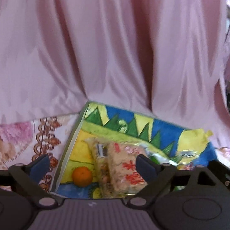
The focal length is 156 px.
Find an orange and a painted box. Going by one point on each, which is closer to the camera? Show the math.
Orange: at (81, 176), depth ≈ 22.9 cm
Painted box: at (68, 151), depth ≈ 27.6 cm
Comparison: 22.9 < 27.6
Closer: orange
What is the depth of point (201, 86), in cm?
43.9
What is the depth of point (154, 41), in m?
0.353
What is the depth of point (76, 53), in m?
0.368
